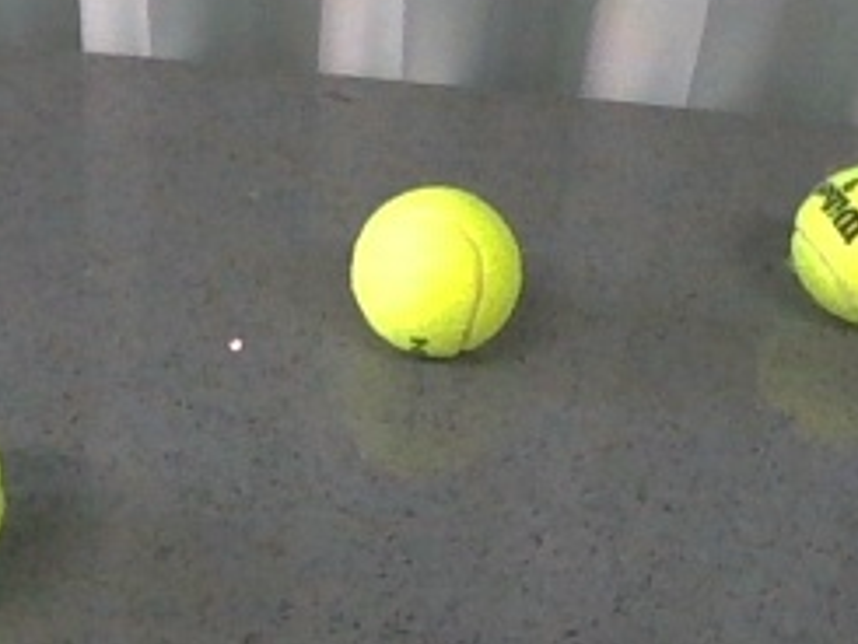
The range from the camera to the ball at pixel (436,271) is 52.7 centimeters.
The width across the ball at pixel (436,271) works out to 6.5 centimeters.
